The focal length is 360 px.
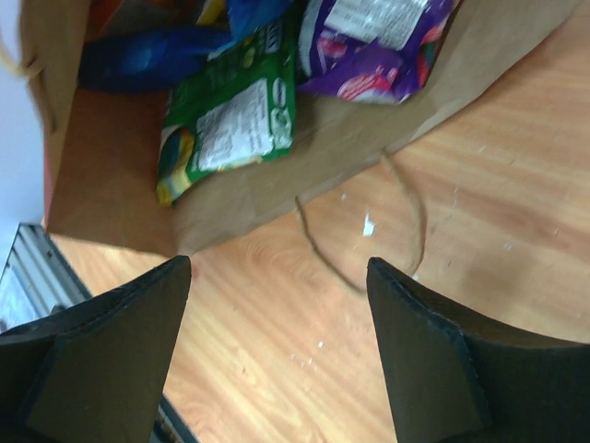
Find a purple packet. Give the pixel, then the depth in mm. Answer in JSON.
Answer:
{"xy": [378, 46], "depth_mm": 202}

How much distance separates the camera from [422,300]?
0.318 ft

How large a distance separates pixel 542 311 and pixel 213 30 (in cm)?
27.4

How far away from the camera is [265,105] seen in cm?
26.1

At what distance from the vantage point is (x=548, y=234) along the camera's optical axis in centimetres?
18.1

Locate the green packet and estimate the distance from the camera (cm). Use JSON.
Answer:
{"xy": [230, 120], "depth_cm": 27.7}

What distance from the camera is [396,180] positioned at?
0.751 ft

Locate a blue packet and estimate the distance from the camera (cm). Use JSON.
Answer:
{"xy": [147, 55], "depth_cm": 26.0}

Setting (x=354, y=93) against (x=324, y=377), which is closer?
(x=354, y=93)

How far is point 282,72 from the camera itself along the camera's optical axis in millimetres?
261

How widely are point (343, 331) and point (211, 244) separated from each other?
14.3 centimetres

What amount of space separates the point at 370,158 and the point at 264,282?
12.4cm

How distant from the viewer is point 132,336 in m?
0.095

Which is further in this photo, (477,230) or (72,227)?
(72,227)

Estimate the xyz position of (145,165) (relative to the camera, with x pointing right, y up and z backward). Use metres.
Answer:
(-0.128, 0.047, -0.311)

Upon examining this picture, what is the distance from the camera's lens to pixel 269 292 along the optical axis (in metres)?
0.276

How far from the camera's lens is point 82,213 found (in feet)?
0.798

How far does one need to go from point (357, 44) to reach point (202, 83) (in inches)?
5.97

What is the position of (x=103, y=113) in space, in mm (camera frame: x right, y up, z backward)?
(-154, 86, -290)
